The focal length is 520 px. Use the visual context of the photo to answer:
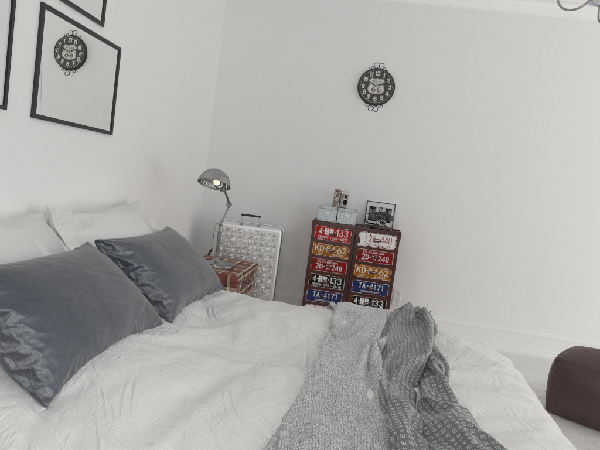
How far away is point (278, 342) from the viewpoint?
91.1 inches

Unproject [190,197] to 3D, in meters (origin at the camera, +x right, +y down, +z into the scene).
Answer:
(-0.95, -0.24, 4.48)

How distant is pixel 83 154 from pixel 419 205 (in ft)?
9.54

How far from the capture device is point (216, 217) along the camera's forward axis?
15.9 feet

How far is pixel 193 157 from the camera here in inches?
173

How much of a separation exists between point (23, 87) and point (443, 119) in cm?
339

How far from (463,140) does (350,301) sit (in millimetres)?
1705

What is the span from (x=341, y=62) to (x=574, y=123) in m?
2.06

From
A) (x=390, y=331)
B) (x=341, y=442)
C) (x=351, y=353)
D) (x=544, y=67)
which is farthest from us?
(x=544, y=67)

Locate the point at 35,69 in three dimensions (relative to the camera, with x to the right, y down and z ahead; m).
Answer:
(-1.13, -0.66, 2.22)

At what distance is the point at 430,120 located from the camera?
4.55 m

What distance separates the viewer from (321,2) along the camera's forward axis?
4.59 m

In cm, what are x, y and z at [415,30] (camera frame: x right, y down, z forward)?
(100, -169, 451)

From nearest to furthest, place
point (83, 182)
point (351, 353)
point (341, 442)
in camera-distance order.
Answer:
point (341, 442) → point (351, 353) → point (83, 182)

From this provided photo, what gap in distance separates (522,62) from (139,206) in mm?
3392

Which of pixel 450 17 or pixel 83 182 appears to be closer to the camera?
pixel 83 182

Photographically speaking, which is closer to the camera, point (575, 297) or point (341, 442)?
point (341, 442)

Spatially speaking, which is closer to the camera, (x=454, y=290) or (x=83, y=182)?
(x=83, y=182)

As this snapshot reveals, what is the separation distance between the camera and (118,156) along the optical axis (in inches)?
121

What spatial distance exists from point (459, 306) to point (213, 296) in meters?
2.61

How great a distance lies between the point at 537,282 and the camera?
4.53 m

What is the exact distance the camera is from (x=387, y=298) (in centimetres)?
441

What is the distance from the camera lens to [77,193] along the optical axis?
269 cm
